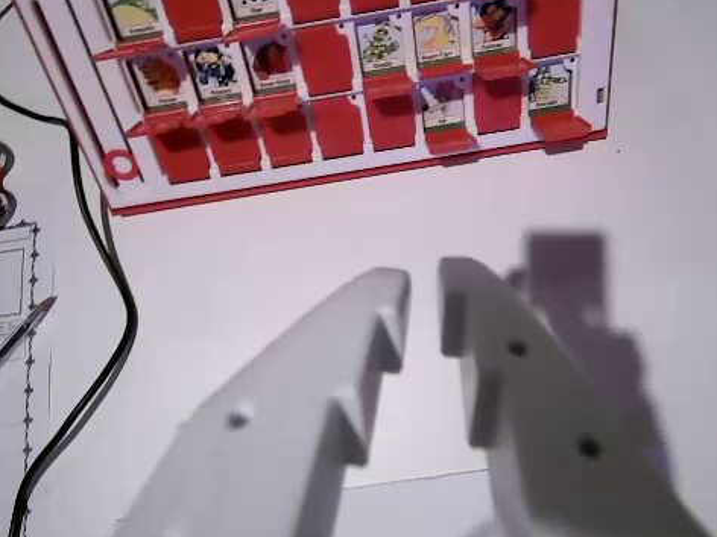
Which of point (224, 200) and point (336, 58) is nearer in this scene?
point (336, 58)

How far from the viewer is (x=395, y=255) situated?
0.316 meters

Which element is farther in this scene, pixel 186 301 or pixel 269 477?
pixel 186 301

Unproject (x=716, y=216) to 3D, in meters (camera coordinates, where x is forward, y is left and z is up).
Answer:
(0.300, -0.209, 0.031)

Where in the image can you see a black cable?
(131, 316)

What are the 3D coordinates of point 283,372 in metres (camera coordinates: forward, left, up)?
(0.095, 0.013, -0.018)

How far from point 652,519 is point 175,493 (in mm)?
61

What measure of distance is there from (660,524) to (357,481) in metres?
0.248

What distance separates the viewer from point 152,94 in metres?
0.291

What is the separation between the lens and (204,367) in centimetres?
31.6

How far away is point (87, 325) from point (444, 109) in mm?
248

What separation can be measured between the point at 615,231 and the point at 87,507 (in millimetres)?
335

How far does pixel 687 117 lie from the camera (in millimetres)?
311

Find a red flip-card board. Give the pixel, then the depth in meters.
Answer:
(345, 176), 0.322 meters

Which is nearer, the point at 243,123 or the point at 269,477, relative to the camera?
the point at 269,477

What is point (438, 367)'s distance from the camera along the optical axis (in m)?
0.303

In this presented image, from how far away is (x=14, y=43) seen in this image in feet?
1.208

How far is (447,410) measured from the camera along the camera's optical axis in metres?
0.298

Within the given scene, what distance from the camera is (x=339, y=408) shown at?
0.297 feet
